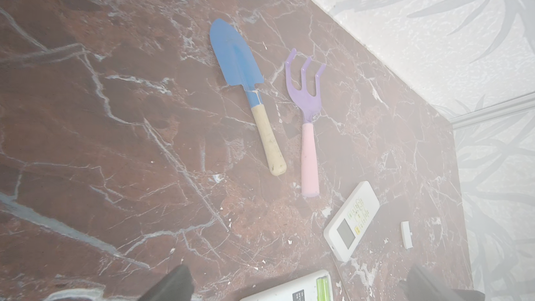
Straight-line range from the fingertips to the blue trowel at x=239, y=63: 269 mm.
